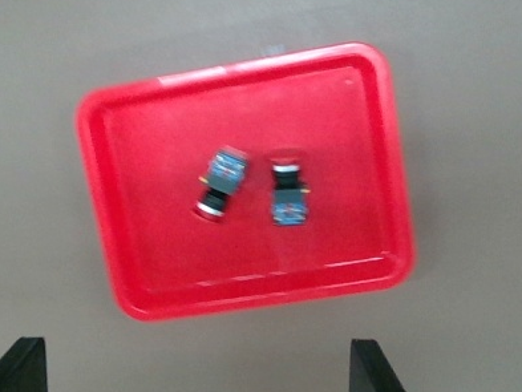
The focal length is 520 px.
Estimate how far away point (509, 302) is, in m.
0.569
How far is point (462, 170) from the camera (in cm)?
55.1
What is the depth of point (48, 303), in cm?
61.2
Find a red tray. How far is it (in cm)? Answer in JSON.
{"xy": [136, 229], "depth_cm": 58.7}
